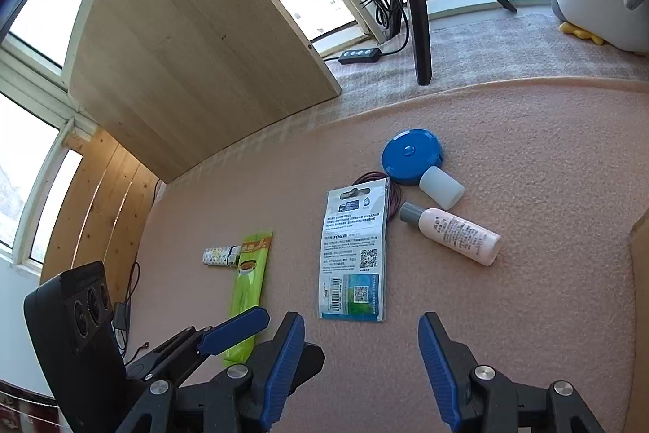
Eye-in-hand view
Find the real distance, not the image one, between the green packet at x=255, y=246 and the white sunscreen tube at x=471, y=240.
About 0.218 m
distance from camera to the white sunscreen tube at x=471, y=240?
About 0.156 m
To grasp the white sunscreen tube at x=471, y=240, what opening width is needed?
About 0.020 m
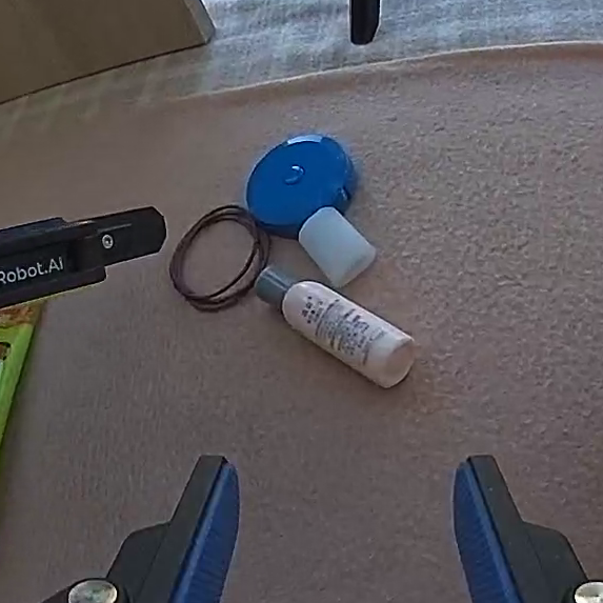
Find the real distance, not the image one, between the small white bottle at x=366, y=342 and the blue cap at x=301, y=177.
About 0.093 m
distance from camera to the blue cap at x=301, y=177?
About 0.284 m
To grasp the blue cap at x=301, y=177, what opening width is needed?
About 0.051 m
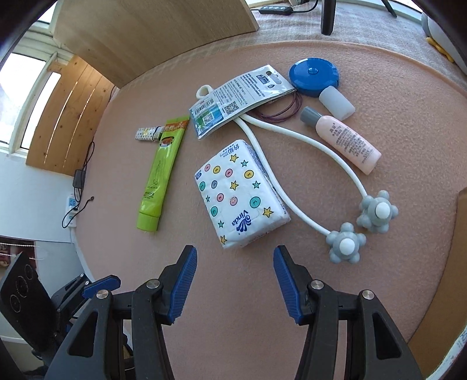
Find the real distance, not the image one, between the tissue pack at x=244, y=206 and the sunscreen tube at x=171, y=139.
About 0.148 m
distance from camera to the sunscreen tube at x=171, y=139?
About 0.212 m
To grasp the tissue pack at x=244, y=206, what opening width is needed?
About 0.054 m
